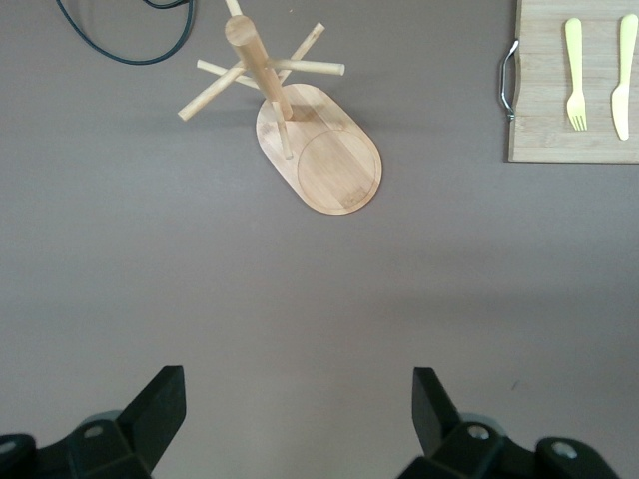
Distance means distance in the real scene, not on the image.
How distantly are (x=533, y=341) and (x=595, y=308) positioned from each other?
0.110 meters

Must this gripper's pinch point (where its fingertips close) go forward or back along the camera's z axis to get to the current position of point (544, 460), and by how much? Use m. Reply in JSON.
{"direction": "back", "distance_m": 0.069}

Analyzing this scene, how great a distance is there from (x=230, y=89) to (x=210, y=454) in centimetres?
60.1

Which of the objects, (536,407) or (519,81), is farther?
(536,407)

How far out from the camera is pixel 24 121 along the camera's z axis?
0.607 meters

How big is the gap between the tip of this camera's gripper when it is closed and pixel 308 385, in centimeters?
50.2

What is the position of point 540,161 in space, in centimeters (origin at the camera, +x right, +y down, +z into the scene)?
(32.9, -12.4, 57.9)

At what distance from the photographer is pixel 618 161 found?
57.4 centimetres

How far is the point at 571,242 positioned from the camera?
1.980ft

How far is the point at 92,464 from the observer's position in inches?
3.49

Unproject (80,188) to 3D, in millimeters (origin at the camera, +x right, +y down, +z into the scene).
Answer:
(-388, -89, 615)

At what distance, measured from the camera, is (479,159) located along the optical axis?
59.5 centimetres

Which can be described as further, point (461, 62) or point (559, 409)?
point (559, 409)

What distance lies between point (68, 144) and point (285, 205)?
358mm

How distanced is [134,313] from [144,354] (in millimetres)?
71

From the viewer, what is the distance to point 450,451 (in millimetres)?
97

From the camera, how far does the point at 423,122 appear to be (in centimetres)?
59.2

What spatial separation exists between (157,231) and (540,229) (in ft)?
1.991

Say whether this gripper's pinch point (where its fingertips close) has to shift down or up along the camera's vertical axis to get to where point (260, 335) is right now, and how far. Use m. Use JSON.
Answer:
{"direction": "down", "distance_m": 0.088}

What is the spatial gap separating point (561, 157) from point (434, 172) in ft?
0.616

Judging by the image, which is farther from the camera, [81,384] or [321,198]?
[81,384]

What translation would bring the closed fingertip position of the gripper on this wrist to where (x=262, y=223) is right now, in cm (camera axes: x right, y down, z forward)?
(-8.5, -9.5, 44.9)

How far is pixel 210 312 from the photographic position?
0.629 meters

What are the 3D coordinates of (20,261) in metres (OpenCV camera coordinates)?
(-0.495, 0.030, 0.628)

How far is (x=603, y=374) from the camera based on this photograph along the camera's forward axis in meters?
0.622
